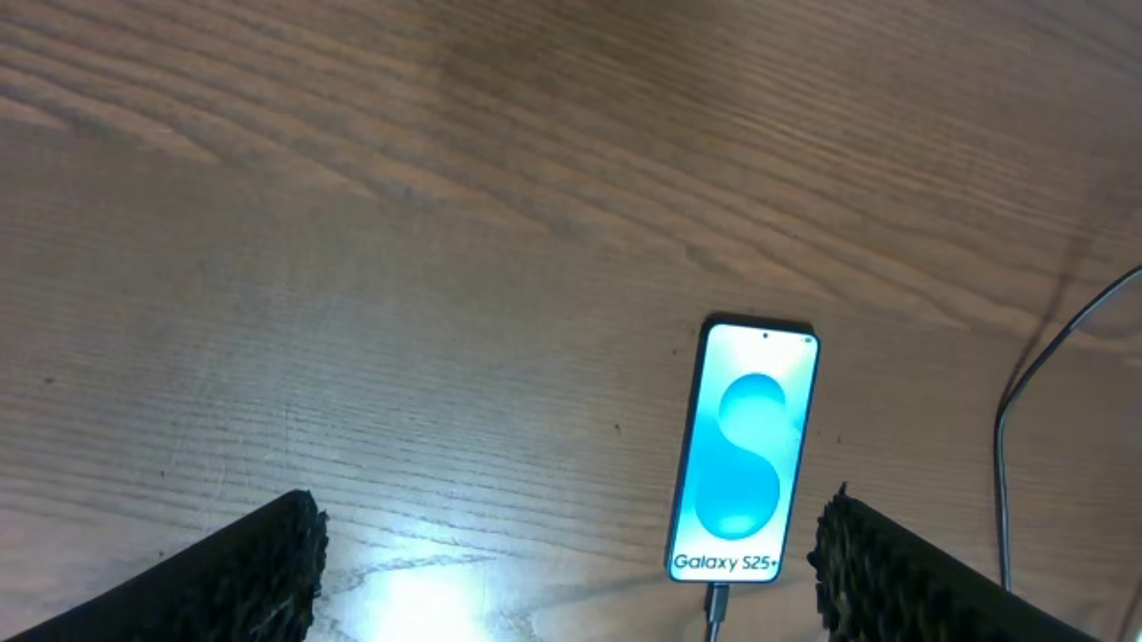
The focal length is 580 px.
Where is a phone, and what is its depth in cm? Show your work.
Pixel: (759, 353)
Edges: (722, 582), (763, 319)
Size in pixels = sqrt((763 - 722)^2 + (582 - 319)^2) = 266 px
Physical size: about 16.0 cm
Depth = focal length * physical size / size in pixels = 580 * 16.0 / 266 = 34.9 cm
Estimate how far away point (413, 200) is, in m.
0.290
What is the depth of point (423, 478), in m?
0.307
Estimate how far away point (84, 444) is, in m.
0.268
